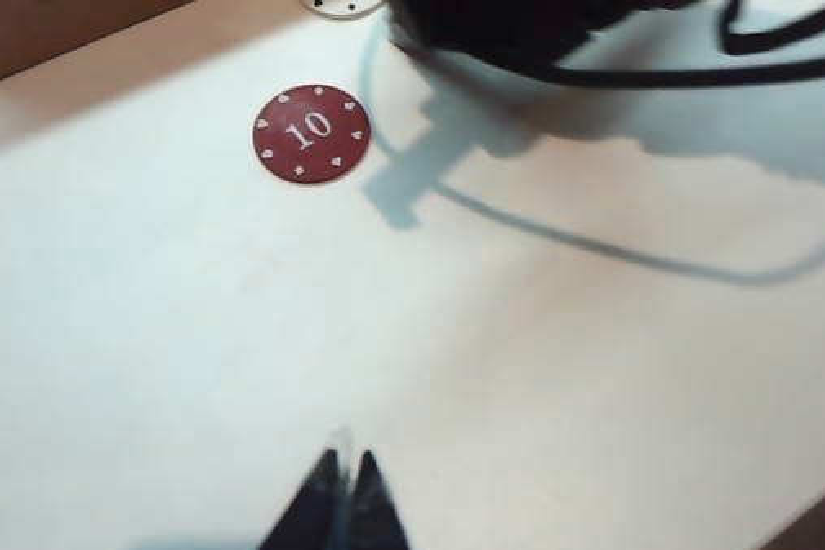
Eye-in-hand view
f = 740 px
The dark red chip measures 0.04m across.
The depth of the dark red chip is 0.25m.
